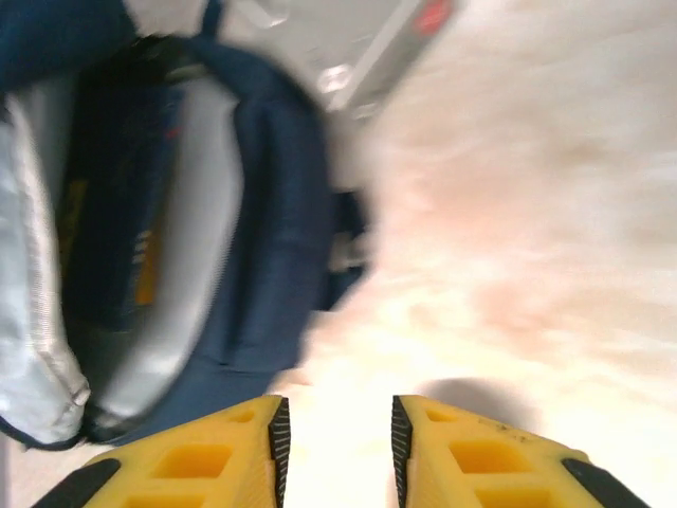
Give me the depth of the point at x=352, y=318.
[a] 15 cm
[b] 73 cm
[c] 43 cm
[d] 26 cm
[d] 26 cm
Work out how far the point at x=502, y=155 is from the camera's viewpoint.
[a] 50 cm
[b] 21 cm
[c] 33 cm
[b] 21 cm
Give the 3D distance separating the point at x=50, y=46 and the point at x=426, y=366.
[a] 54 cm
[b] 26 cm
[b] 26 cm
What's the distance between the point at x=396, y=202 and the point at x=492, y=258?
[a] 13 cm
[b] 3 cm
[c] 6 cm
[d] 26 cm
[c] 6 cm
